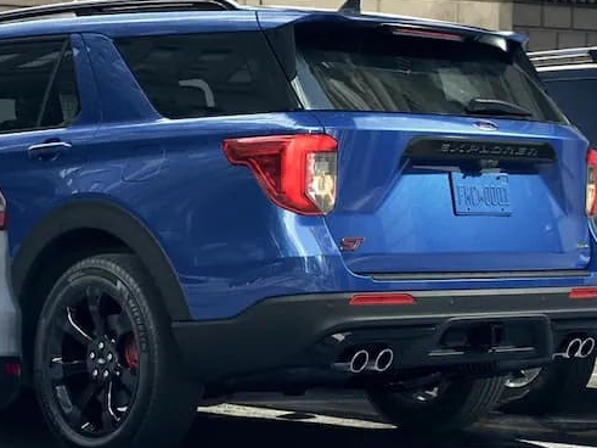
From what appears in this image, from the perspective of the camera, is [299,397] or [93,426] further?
[299,397]

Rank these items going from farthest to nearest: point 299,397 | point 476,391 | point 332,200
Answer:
point 299,397, point 476,391, point 332,200

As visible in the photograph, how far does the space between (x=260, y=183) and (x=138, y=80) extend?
975mm

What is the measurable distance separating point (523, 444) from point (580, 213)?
1193 millimetres

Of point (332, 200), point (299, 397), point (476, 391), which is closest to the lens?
point (332, 200)

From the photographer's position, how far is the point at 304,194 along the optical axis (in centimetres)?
682

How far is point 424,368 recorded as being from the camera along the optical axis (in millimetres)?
7169

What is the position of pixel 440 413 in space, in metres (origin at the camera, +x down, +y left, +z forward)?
(0.84, -0.63, 8.58)

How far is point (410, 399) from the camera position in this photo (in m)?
8.70

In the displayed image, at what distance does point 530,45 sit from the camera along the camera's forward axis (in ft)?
94.4

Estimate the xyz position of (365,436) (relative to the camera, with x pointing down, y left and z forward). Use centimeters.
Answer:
(94, -30, 853)

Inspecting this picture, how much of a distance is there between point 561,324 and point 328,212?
118 cm

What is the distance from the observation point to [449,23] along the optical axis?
7.67 m

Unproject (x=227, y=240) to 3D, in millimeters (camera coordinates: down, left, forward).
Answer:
(59, 253, 6960)

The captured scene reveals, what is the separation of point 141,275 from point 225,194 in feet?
1.87

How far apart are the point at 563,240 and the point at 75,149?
1.94 meters

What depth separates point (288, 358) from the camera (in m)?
6.87

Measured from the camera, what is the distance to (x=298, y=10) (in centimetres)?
735

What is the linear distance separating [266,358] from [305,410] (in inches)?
106

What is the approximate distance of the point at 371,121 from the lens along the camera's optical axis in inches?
275

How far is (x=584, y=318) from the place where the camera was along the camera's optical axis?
7.51m

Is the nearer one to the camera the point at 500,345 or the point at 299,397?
the point at 500,345
